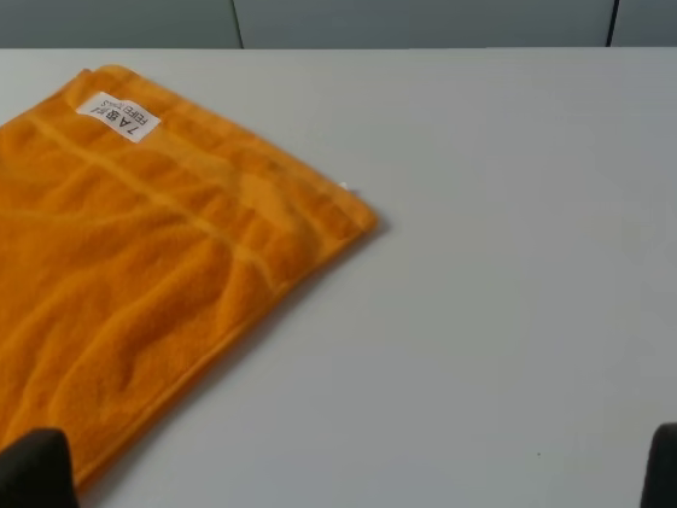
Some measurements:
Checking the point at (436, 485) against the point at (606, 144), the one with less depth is the point at (436, 485).
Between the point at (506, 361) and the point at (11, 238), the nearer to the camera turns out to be the point at (506, 361).
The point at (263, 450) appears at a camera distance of 0.406 m.
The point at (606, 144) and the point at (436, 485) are 0.300 m apart.
